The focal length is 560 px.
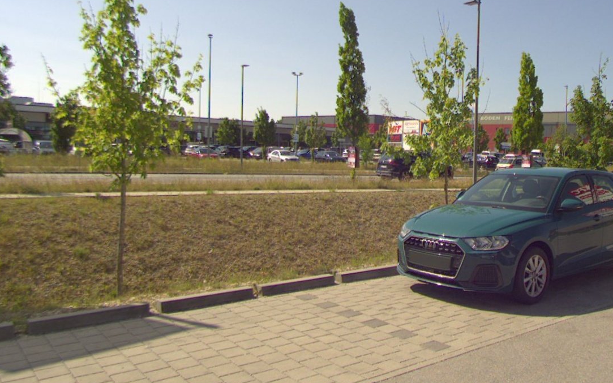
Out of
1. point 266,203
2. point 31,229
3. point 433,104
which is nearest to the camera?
point 31,229

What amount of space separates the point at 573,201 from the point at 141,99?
23.4ft

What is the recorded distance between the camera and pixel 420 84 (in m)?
13.7

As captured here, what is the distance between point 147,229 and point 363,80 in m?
12.9

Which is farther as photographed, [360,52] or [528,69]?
[528,69]

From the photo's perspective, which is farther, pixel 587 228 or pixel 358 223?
pixel 358 223

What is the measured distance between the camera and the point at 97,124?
957 centimetres

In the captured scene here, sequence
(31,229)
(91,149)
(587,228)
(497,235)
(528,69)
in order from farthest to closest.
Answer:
1. (528,69)
2. (31,229)
3. (91,149)
4. (587,228)
5. (497,235)

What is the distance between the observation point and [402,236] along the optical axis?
6.70 m

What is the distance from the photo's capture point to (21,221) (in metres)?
12.0

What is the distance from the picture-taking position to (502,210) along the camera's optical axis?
6.19 metres

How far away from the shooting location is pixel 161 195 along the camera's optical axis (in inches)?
589

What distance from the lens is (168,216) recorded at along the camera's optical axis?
13.8 m

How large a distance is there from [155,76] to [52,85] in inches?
66.4

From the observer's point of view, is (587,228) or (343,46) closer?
(587,228)

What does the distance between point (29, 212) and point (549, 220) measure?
414 inches

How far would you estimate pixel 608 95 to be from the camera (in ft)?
57.8

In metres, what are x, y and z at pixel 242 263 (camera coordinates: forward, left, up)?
(12.97, 1.38, -1.55)

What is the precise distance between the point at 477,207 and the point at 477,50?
51.2 ft

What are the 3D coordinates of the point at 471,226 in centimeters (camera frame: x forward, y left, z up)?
(585, -177, -37)

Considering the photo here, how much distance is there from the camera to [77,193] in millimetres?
16003

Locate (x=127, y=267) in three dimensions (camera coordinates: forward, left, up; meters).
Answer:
(11.75, 3.48, -1.44)

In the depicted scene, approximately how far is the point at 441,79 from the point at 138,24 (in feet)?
25.6
